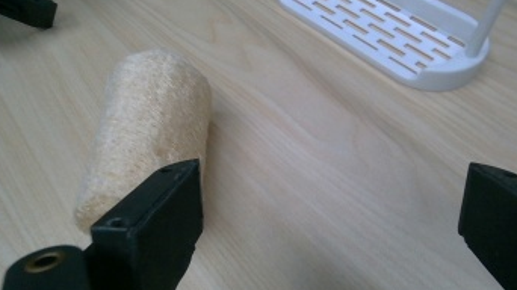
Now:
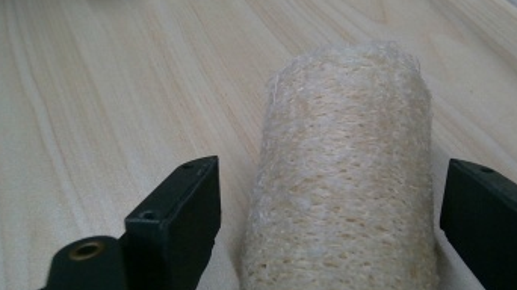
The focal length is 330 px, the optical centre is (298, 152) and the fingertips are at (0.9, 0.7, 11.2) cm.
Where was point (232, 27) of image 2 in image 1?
[109, 59]
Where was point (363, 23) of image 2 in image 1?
[199, 44]
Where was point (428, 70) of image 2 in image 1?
[239, 66]
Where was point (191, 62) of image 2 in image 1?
[80, 85]
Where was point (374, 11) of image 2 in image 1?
[207, 35]
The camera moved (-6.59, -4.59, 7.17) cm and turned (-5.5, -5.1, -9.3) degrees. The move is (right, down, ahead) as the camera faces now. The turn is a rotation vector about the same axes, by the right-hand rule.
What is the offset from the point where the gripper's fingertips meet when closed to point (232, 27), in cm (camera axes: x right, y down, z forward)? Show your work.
Same point in image 1: (109, 59)
Lens distortion: small
With the camera's turn undone = (109, 59) rotated by (5.5, 5.1, 9.3) degrees = (160, 2)
Disparity in x = 160 − 232 = -72 px
Pixels from centre = 160 − 298 = -138 px
Depth = (focal length × move right − pixels from centre × move ahead) / disparity = (330 × (-6.59) − (-138) × 7.17) / (-72) = (-2174.7 − (-989.46)) / (-72) = -1185.24 / (-72) = 16.5 cm
Right of the camera = (x − centre x) × depth / focal length = (232 − 298) × 16.5 / 330 = -3.3 cm
Down from the camera = (y − centre y) × depth / focal length = (27 − 152) × 16.5 / 330 = -6.2 cm
From the fingertips = (right, down, depth) − fingertips = (-3.3, -6.2, 16.5) − (0.9, 0.7, 11.2) = (-4.2, -6.9, 5.3) cm
Between the fingers? no
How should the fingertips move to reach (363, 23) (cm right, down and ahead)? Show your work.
Same point in image 1: (199, 44)
Lens distortion: small
With the camera's turn undone = (199, 44) rotated by (5.5, 5.1, 9.3) degrees = (248, -2)
Disparity in x = 248 − 363 = -115 px
Pixels from centre = 248 − 298 = -50 px
Depth = (focal length × move right − pixels from centre × move ahead) / disparity = (330 × (-6.59) − (-50) × 7.17) / (-115) = (-2174.7 − (-358.5)) / (-115) = -1816.2 / (-115) = 15.8 cm
Right of the camera = (x − centre x) × depth / focal length = (363 − 298) × 15.8 / 330 = 3.1 cm
Down from the camera = (y − centre y) × depth / focal length = (23 − 152) × 15.8 / 330 = -6.2 cm
From the fingertips = (right, down, depth) − fingertips = (3.1, -6.2, 15.8) − (0.9, 0.7, 11.2) = (2.2, -6.9, 4.6) cm
Between the fingers? no
